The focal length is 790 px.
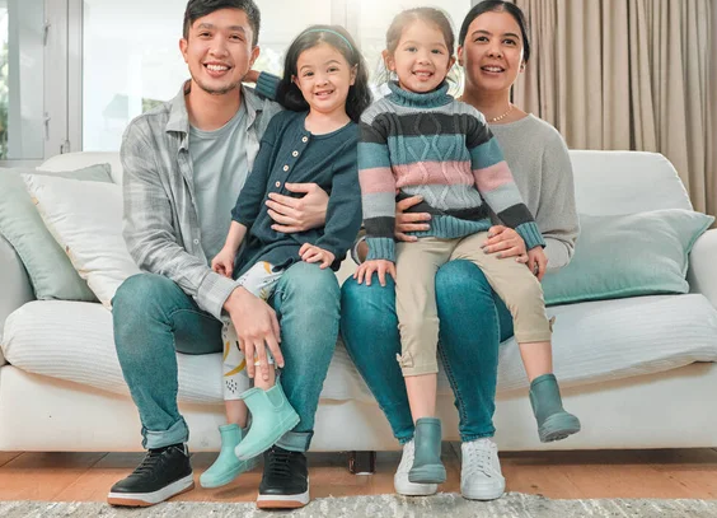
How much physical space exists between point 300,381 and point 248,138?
2.08ft

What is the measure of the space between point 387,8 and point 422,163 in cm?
273

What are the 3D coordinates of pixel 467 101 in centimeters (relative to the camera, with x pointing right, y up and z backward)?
(28, 40, -202)

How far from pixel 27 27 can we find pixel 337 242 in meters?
3.34

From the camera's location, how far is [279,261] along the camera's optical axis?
170 centimetres

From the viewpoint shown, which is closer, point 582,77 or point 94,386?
point 94,386

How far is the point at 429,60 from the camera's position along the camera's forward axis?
173 cm

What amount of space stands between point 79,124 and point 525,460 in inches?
128

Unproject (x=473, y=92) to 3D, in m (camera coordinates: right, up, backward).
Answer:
(0.29, 0.42, -1.99)

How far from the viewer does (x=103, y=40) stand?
14.1 feet

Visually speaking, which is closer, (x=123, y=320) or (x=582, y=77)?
(x=123, y=320)

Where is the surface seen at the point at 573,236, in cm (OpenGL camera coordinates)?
(52, 5, -190)

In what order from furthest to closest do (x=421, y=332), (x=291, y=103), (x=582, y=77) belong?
(x=582, y=77) > (x=291, y=103) > (x=421, y=332)

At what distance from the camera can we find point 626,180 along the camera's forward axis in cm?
235

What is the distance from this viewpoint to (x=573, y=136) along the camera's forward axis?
13.0 ft

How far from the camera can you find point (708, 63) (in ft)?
13.1

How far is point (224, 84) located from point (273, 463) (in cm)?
86

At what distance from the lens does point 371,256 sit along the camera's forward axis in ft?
5.44

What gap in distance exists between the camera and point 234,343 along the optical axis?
1.66 m

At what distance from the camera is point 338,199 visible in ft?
5.73

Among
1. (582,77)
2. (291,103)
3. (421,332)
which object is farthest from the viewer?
(582,77)

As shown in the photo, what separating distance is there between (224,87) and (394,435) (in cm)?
88

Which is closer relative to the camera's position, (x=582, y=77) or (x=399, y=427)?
(x=399, y=427)
